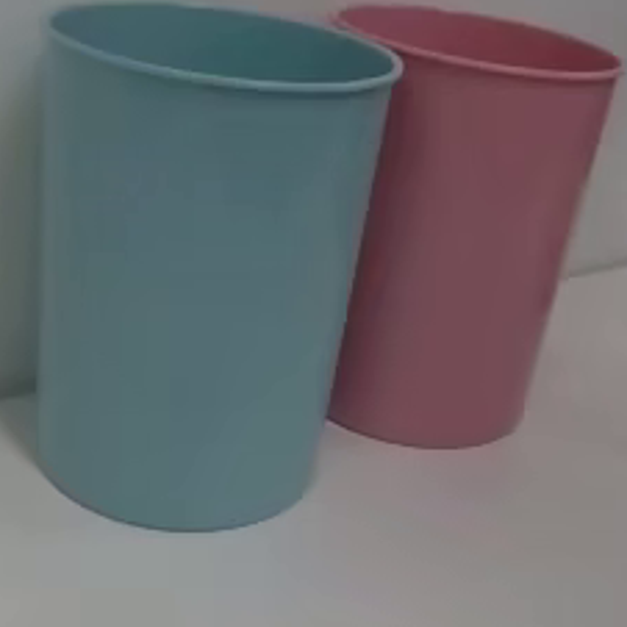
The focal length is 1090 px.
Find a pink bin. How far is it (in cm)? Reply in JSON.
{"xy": [470, 226], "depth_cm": 56.6}
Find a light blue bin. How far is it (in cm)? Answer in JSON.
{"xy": [206, 267], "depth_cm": 46.1}
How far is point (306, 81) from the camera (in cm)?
57.6
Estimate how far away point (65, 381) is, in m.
0.510
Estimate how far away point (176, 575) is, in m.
0.485
